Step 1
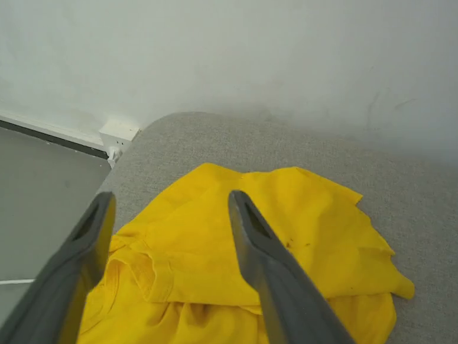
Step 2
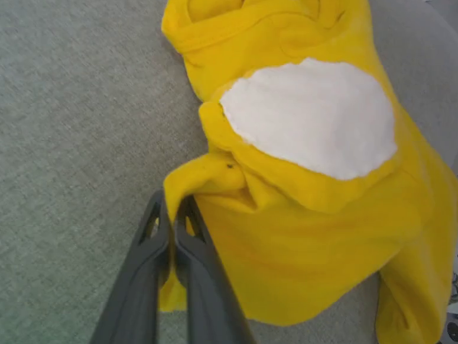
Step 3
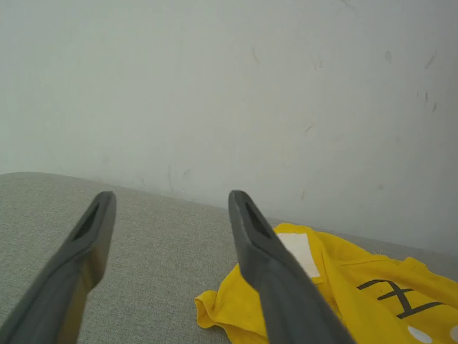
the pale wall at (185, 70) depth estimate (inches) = 20
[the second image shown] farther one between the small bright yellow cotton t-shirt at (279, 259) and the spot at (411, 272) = spot at (411, 272)
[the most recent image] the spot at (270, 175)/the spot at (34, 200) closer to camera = spot at (34, 200)
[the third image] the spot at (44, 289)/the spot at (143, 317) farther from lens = spot at (143, 317)
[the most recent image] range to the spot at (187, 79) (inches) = 20
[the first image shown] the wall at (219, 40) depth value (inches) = 18
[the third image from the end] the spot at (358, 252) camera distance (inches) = 11
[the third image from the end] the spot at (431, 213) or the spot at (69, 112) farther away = spot at (69, 112)
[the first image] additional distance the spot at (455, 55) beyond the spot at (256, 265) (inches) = 12
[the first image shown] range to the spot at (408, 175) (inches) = 16
